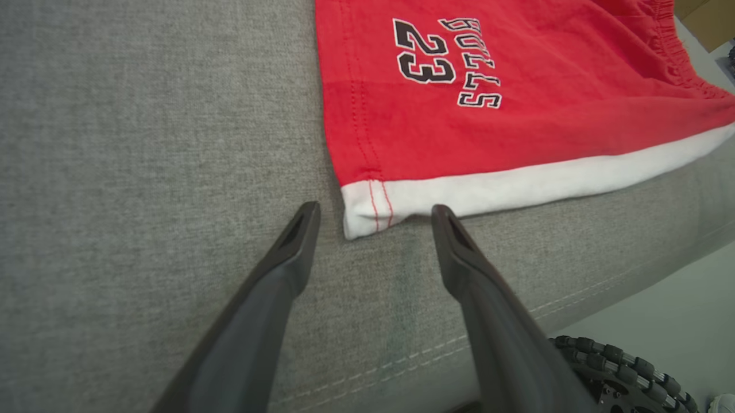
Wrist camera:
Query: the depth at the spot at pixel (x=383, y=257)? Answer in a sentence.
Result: From where the picture was taken, the spot at pixel (x=383, y=257) is about 10.3 cm away.
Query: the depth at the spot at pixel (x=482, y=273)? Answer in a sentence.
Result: From where the picture was taken, the spot at pixel (x=482, y=273) is about 7.7 cm away.
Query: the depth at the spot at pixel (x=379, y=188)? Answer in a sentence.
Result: From where the picture was taken, the spot at pixel (x=379, y=188) is about 9.5 cm away.
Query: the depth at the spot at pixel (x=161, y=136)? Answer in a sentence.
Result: From where the picture was taken, the spot at pixel (x=161, y=136) is about 8.7 cm away.
